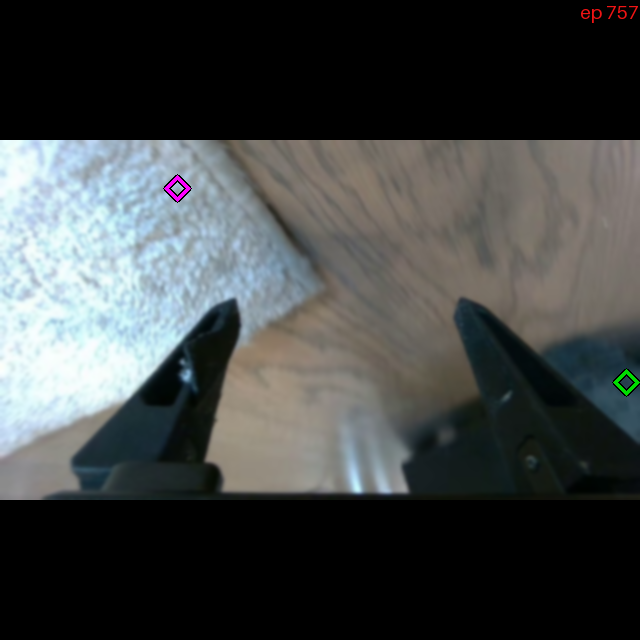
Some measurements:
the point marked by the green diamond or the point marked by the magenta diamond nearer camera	the point marked by the magenta diamond
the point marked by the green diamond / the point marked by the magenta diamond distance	32.7 cm
